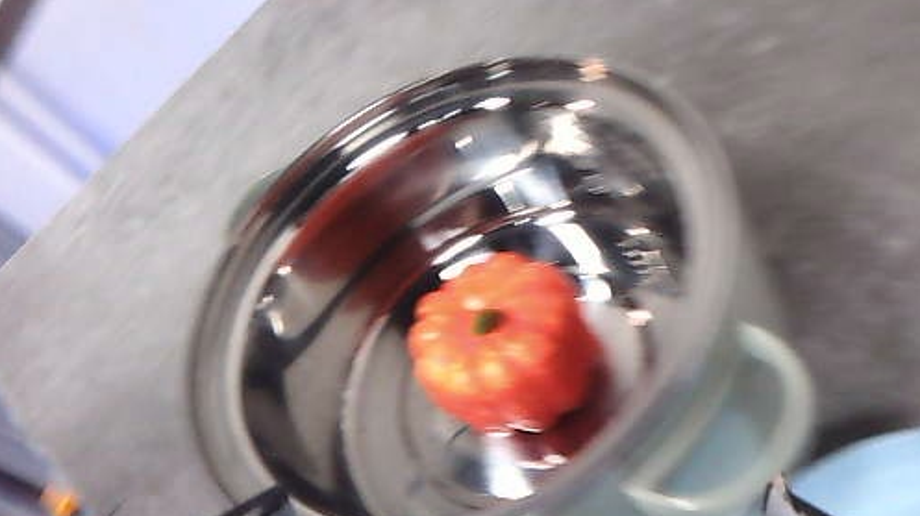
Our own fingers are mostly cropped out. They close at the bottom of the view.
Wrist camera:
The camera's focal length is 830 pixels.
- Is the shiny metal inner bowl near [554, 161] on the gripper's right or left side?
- Right
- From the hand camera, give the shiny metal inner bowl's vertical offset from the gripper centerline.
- 1.2 cm up
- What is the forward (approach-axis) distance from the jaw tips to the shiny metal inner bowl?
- Around 27.3 cm
